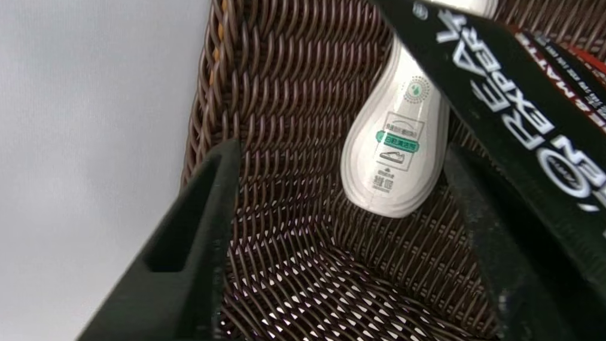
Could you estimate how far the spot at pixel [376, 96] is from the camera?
18.1 centimeters.
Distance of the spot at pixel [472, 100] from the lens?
6.4 centimeters.
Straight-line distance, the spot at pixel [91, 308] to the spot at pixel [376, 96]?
18.2 centimeters.
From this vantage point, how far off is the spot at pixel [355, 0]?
19.2 centimeters.
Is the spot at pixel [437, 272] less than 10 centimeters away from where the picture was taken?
No.
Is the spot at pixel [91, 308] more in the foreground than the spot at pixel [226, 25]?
No.
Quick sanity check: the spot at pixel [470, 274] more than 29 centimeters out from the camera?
No.
